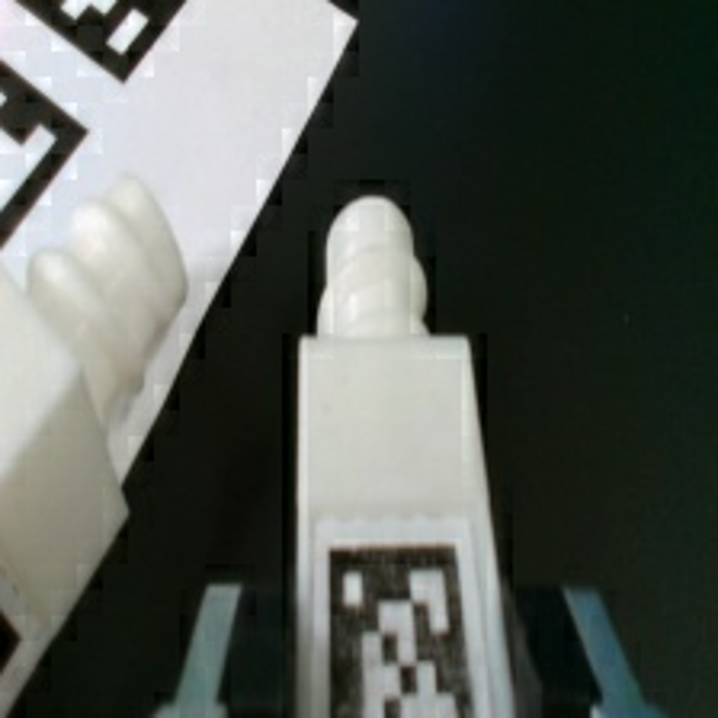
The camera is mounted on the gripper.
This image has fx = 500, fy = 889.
the surface at (x=552, y=267) depth: 14 cm.
the surface at (x=299, y=251) distance from viewpoint: 13 cm.
distance camera to the surface at (x=684, y=107): 17 cm.
viewer distance to the surface at (x=623, y=181): 16 cm.
